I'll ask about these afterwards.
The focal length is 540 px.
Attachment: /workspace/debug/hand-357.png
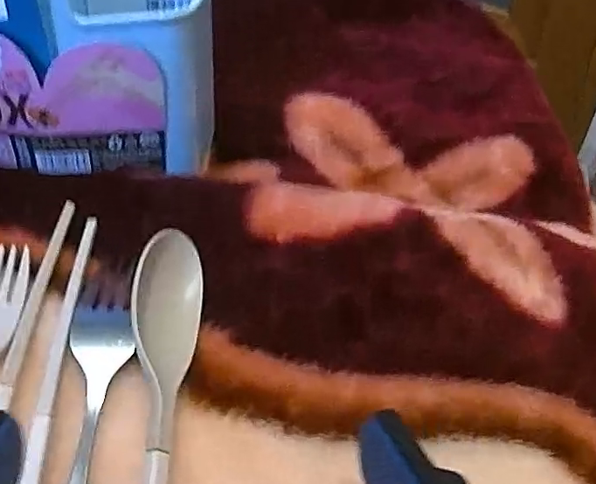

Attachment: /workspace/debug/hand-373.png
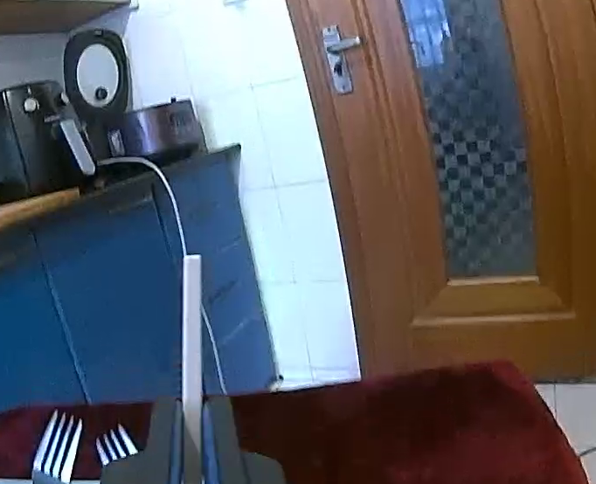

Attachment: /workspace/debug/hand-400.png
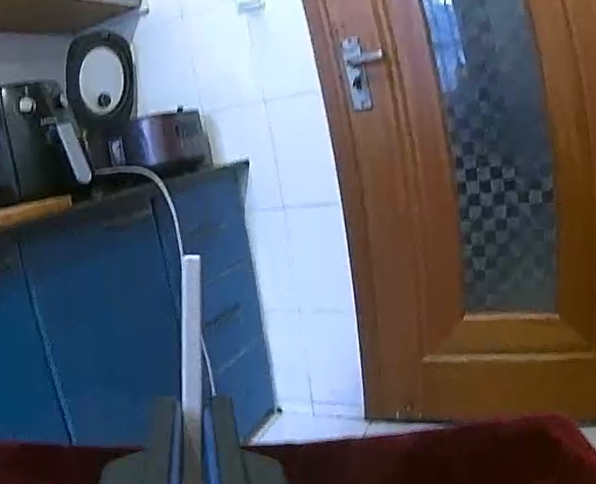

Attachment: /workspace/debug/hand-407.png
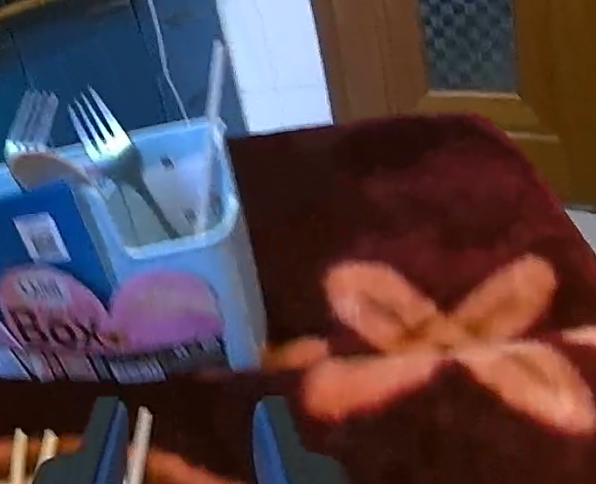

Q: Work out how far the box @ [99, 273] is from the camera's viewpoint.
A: 23.3 centimetres or so.
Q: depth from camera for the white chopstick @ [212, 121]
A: The white chopstick @ [212, 121] sits about 25.9 centimetres away.
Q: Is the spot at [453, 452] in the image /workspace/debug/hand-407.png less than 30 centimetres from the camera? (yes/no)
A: Yes
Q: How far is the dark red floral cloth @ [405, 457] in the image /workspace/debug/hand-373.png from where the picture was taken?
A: The dark red floral cloth @ [405, 457] in the image /workspace/debug/hand-373.png sits about 39.7 centimetres away.
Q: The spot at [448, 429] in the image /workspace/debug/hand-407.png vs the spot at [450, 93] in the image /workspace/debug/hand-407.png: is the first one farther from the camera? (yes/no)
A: No
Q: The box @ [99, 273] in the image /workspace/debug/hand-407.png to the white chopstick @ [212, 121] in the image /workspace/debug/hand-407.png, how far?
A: 9.3 centimetres
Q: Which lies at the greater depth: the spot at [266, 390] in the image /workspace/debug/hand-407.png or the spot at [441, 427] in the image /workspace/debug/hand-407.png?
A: The spot at [266, 390] in the image /workspace/debug/hand-407.png, by depth.
